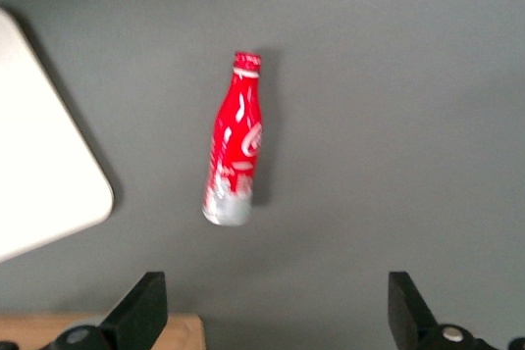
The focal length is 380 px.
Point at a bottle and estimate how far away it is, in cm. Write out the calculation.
Position in the image: (236, 138)
Edge pixels: (223, 225), (249, 53)
Apparent span = sqrt((249 - 223)^2 + (225 - 53)^2) = 174 px
Real span: about 18.8 cm
Distance = focal length * real span / apparent span = 380 * 18.8 / 174 = 41.1 cm
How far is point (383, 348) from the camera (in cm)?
51.9
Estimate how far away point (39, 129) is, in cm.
43.7
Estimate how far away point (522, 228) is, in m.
0.468
